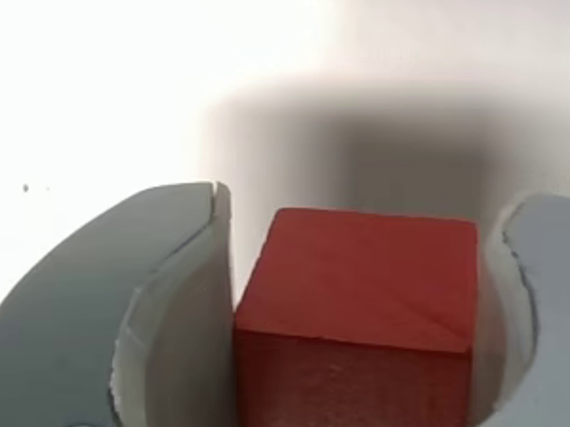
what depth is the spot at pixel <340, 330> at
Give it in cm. 11.3 cm
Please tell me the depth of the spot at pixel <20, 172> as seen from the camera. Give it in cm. 23.5 cm
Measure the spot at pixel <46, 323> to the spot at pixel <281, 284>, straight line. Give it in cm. 4.6 cm
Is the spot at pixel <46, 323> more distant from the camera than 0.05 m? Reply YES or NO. YES
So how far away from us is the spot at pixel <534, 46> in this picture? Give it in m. 0.199 m
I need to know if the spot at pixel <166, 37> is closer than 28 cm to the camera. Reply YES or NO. YES
